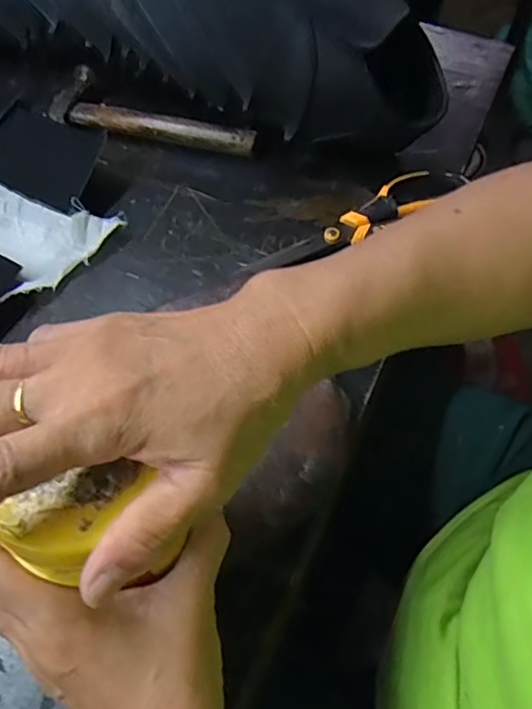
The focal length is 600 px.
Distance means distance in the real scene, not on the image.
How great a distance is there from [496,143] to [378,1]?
1.279m

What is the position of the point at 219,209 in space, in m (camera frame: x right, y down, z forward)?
(-0.037, -0.118, 0.482)

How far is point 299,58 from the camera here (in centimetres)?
43.6

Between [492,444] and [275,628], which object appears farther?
[492,444]

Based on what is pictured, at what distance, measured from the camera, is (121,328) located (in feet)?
0.807

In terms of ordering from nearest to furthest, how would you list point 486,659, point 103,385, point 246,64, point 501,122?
point 103,385 → point 486,659 → point 246,64 → point 501,122

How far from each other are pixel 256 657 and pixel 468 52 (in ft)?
1.838

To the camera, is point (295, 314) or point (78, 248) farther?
point (78, 248)

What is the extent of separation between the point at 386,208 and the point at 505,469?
0.217 m

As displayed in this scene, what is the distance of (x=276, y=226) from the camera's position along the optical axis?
1.535ft

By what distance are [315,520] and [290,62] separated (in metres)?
0.325

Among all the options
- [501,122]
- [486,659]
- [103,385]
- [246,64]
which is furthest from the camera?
[501,122]

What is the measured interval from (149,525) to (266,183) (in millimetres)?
347

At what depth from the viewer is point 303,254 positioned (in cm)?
44.7

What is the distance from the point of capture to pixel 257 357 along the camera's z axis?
0.233 meters

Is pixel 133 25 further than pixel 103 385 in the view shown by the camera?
Yes

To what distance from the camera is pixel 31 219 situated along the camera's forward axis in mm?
465

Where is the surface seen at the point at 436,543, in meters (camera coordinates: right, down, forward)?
(0.114, 0.127, 0.400)

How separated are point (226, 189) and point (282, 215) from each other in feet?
0.183

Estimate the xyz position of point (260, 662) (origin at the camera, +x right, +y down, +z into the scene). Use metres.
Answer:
(-0.003, 0.161, 0.311)

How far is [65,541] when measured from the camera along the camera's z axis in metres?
0.222

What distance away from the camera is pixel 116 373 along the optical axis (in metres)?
0.220

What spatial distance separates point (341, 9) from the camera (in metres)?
0.439
